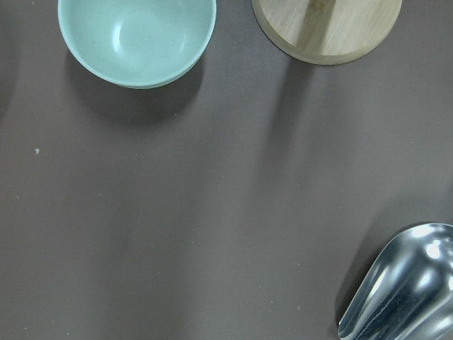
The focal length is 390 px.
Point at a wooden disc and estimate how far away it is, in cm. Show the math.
Pixel: (320, 31)
Edge pixels: (264, 32), (388, 32)
Apparent size = 388 − 264 = 124 px
Real size ≈ 12.1 cm
Depth = focal length × real size ÷ apparent size = 390 × 12.1 ÷ 124 = 38.1 cm
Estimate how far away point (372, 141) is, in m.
0.383
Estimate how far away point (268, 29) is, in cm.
38.0
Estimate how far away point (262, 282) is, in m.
0.378
